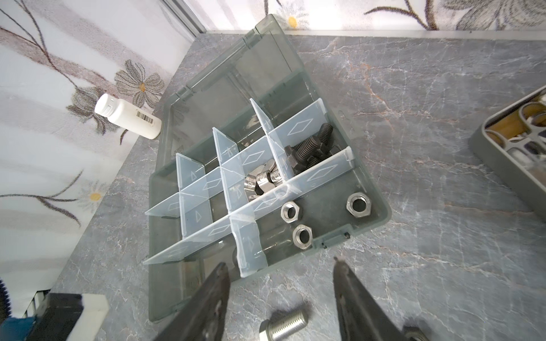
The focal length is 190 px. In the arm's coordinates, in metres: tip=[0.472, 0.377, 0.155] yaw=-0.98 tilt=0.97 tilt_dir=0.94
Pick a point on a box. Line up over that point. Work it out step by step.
Box: pixel (333, 240)
Spot straight below the gripper: (335, 262)
Offset right in the picture ≈ 0.009 m
Offset up in the picture ≈ 0.019 m
Picture right, in the arm's axes = (cos(yaw), sin(yaw)) = (cos(-0.98), sin(-0.98)) = (0.557, -0.830)
Picture up, in the arm's axes = (-sin(yaw), cos(yaw)) = (0.830, 0.557)
Move = offset right × picture right + offset up × picture up = 0.009 × (0.557, -0.830) + 0.019 × (0.830, 0.557) = (0.021, 0.003) m
Target = tip + move = (0.472, 0.377) + (0.021, 0.003) = (0.493, 0.380) m
Distance to move = √(0.021² + 0.003²) = 0.021 m
Already lined up (within 0.02 m)? 0.021 ≥ 0.02, so no
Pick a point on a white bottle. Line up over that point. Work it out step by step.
White bottle: pixel (130, 118)
Spot straight below the gripper: (335, 262)
Offset right in the picture ≈ -0.362 m
Offset up in the picture ≈ 0.246 m
Picture right, in the arm's axes = (cos(yaw), sin(yaw)) = (cos(-0.98), sin(-0.98)) = (0.557, -0.830)
Picture up, in the arm's axes = (-sin(yaw), cos(yaw)) = (0.830, 0.557)
Move = offset right × picture right + offset up × picture up = -0.362 × (0.557, -0.830) + 0.246 × (0.830, 0.557) = (0.003, 0.437) m
Target = tip + move = (0.472, 0.377) + (0.003, 0.437) = (0.475, 0.814) m
Distance to move = √(0.003² + 0.437²) = 0.437 m
Already lined up (within 0.02 m)? 0.437 ≥ 0.02, so no
